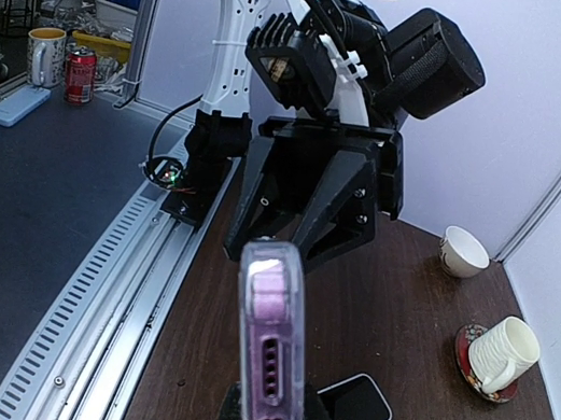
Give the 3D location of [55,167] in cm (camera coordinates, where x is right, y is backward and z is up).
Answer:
(-36.3, -51.2, 6.8)

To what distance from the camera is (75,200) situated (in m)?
0.48

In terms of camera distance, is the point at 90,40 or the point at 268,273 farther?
the point at 90,40

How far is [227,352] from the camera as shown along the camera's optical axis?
15.94 inches

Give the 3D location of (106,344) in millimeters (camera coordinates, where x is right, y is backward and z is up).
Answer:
(-190, -351, -147)

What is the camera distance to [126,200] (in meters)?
0.52

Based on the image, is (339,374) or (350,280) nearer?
(339,374)

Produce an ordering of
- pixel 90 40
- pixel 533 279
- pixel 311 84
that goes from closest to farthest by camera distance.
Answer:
pixel 311 84
pixel 533 279
pixel 90 40

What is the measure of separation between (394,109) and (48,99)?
0.71m

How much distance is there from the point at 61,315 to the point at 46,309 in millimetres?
20

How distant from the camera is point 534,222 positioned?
2.557 ft

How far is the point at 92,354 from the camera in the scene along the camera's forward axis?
0.34 meters

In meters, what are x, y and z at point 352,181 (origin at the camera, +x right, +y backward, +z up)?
(0.039, -0.194, 0.015)

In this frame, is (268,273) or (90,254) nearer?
(268,273)

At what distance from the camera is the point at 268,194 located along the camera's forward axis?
0.744 ft

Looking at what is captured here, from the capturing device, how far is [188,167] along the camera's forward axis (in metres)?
0.57

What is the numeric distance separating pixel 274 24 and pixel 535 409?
724 millimetres

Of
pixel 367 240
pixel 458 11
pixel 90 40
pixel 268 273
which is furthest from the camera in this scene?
pixel 90 40

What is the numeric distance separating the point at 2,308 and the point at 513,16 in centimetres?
93.3

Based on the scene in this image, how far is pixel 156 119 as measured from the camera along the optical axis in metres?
0.73

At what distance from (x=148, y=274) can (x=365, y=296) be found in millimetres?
331

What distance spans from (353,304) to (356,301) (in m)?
0.01

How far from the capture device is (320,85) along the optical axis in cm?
18.1
